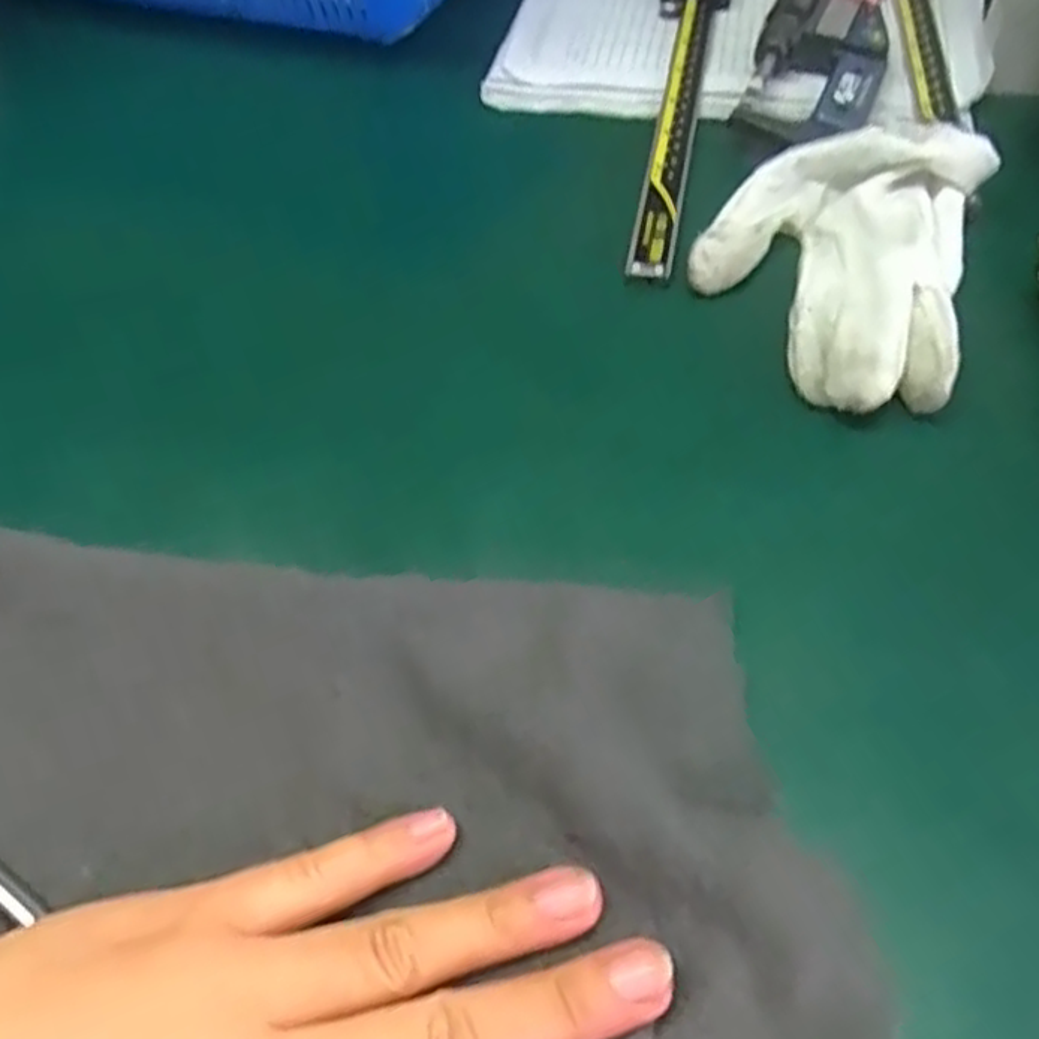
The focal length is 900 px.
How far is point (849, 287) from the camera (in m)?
0.29
